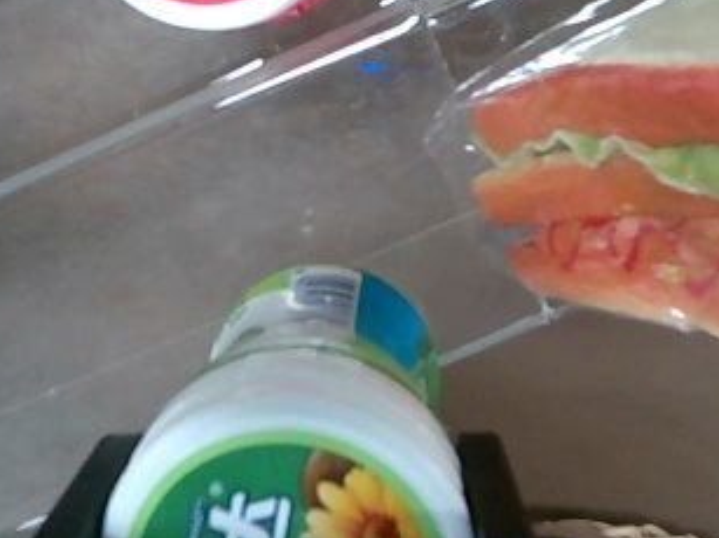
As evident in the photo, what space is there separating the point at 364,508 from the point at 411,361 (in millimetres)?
51

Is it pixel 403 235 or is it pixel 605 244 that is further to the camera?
pixel 403 235

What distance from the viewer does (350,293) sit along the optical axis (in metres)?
0.190

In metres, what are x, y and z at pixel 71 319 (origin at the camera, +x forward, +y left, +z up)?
(0.353, 0.111, -0.019)

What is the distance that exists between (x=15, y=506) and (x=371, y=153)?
0.201 m

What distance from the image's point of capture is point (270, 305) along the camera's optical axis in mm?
189

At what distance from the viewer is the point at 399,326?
186 mm

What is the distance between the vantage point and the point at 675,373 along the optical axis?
36.1 centimetres

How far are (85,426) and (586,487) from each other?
0.657 ft

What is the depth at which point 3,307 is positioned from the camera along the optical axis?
13.88 inches

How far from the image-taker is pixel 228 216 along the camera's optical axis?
34.2 cm

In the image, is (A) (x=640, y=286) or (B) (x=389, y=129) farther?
(B) (x=389, y=129)

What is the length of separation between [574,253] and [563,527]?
8.91 inches

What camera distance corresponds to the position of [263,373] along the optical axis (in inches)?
5.51

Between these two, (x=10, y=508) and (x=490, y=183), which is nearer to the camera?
(x=490, y=183)

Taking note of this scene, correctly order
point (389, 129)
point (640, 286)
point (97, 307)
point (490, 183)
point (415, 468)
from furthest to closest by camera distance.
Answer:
point (97, 307), point (389, 129), point (490, 183), point (640, 286), point (415, 468)

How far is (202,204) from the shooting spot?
34.2 cm

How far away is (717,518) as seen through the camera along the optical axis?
375mm

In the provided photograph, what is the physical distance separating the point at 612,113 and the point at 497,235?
0.058 meters

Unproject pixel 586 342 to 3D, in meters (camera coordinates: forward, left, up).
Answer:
(0.360, -0.089, -0.028)

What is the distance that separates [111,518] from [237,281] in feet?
0.727

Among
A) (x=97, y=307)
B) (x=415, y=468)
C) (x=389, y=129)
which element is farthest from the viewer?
(x=97, y=307)

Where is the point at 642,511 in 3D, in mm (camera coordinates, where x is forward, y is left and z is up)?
(375, -114, -96)
